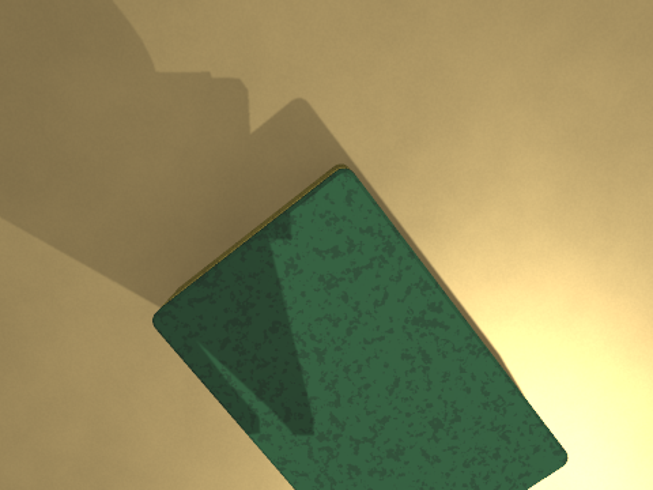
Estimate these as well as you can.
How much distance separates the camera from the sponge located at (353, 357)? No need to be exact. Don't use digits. one hundred fifty-six millimetres
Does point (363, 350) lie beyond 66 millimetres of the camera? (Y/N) Y
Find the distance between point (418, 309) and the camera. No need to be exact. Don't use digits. one hundred fifty-four millimetres
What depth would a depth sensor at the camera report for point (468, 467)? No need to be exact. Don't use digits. one hundred sixty-three millimetres
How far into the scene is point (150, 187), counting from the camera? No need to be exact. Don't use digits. one hundred seventy-five millimetres
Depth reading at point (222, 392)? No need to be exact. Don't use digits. one hundred fifty-eight millimetres
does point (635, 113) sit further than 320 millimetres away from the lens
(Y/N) N
